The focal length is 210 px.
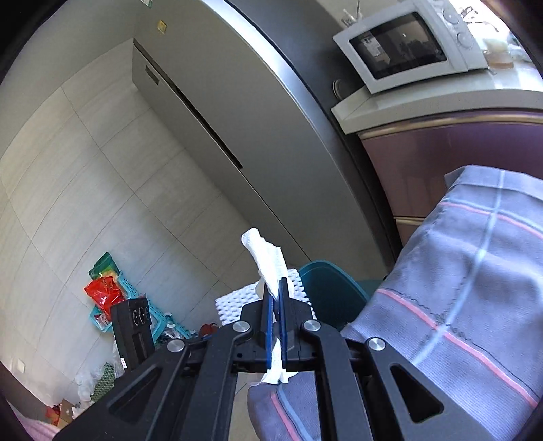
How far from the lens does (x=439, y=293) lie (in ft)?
0.470

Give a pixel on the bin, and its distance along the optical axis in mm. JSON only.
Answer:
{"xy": [325, 288], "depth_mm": 395}

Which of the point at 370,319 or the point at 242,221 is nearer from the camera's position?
the point at 370,319

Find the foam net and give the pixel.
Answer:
(234,305)

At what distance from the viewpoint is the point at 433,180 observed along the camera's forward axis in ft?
1.421

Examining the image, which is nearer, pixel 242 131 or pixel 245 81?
pixel 245 81

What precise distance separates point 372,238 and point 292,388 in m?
0.632

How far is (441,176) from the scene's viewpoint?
0.404 meters

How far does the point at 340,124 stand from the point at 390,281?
1.610 feet

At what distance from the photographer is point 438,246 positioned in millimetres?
174

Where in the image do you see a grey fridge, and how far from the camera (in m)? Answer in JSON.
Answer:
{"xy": [258, 136], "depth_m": 0.663}

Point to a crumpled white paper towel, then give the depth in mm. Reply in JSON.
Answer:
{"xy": [267, 260], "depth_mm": 130}

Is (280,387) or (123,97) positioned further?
(123,97)

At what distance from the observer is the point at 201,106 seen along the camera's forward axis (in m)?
0.716

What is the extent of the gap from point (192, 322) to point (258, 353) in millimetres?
1421

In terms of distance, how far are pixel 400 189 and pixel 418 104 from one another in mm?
284

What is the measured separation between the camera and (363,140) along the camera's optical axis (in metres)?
0.517

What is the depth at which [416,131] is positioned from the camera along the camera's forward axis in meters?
0.374

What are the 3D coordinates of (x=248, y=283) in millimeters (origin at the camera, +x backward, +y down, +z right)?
(-1494, 361, -185)

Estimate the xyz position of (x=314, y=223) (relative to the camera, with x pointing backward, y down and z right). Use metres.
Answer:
(-0.876, -0.049, 0.174)

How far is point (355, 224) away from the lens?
0.697 metres
